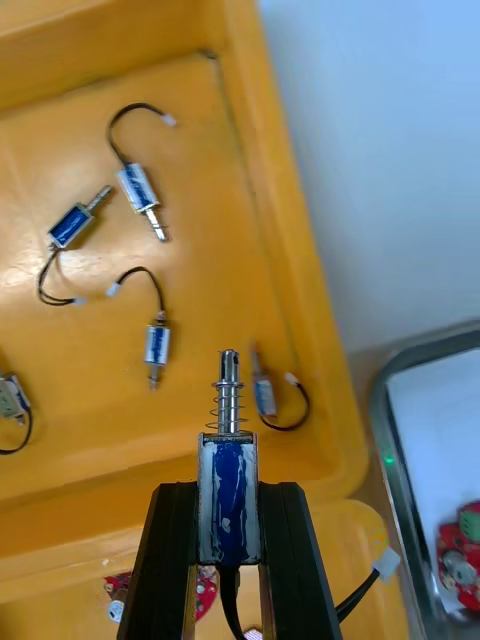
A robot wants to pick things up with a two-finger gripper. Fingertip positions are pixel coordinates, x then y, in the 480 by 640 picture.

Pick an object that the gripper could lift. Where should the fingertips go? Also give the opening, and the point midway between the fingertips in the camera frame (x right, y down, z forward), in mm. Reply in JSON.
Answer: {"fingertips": [[66, 195], [105, 235]], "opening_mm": 38, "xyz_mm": [-99, -65, 269]}

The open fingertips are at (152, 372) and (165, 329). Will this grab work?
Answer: No

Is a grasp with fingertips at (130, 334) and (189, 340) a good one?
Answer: Yes

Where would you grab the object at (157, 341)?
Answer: [[133, 353], [183, 359]]

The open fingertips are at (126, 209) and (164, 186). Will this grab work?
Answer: Yes

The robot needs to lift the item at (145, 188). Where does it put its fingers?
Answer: [[125, 218], [173, 192]]

